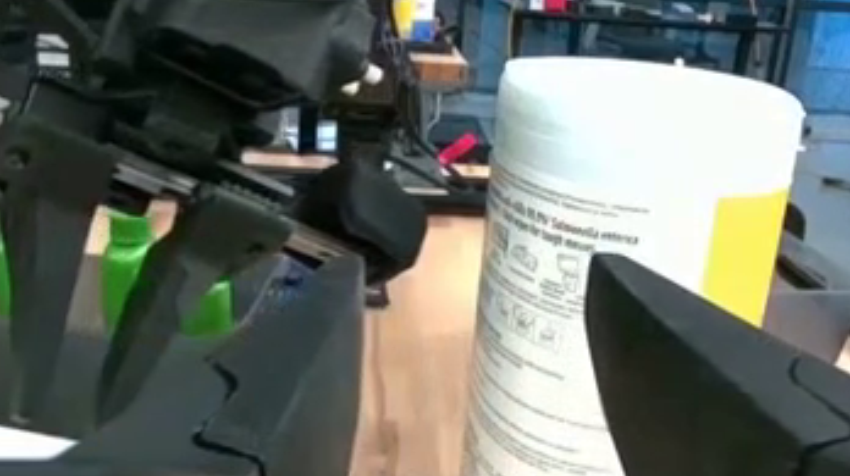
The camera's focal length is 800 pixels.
The distance between the lens and the tall white cylinder near column 555, row 350 is 26.8 cm.
Lining up the fingers on the tall white cylinder near column 555, row 350 means moving them 3.6 cm to the right and 9.7 cm down.
